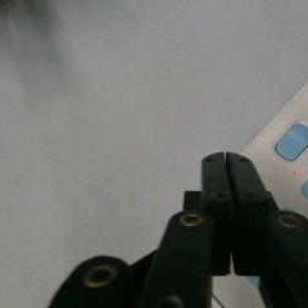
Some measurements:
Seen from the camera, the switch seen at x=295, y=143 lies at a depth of 129 mm.
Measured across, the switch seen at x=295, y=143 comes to 12 mm.
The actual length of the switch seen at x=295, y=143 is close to 18 mm.
